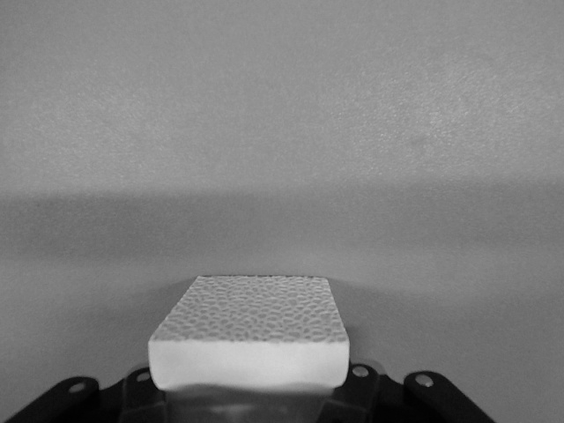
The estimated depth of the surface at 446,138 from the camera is 151 millimetres.
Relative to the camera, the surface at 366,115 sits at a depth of 150 millimetres.
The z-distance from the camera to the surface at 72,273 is 158 millimetres.
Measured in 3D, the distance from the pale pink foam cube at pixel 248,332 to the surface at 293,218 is 64 millimetres.
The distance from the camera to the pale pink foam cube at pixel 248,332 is 102 millimetres.
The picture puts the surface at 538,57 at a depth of 147 millimetres.
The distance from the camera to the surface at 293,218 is 155 millimetres.
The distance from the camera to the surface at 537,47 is 146 millimetres.
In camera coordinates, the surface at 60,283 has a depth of 159 millimetres.
